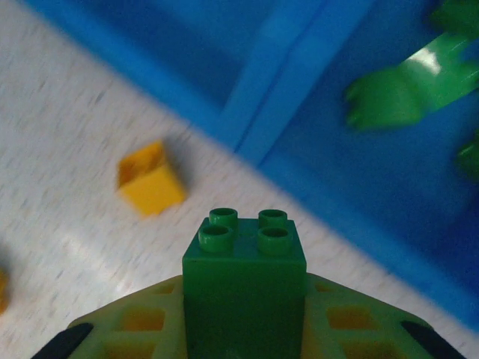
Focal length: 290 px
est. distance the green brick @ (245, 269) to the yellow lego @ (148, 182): 0.115 m
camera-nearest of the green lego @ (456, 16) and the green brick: The green brick
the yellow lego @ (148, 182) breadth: 0.032 m
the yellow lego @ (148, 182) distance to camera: 0.170 m
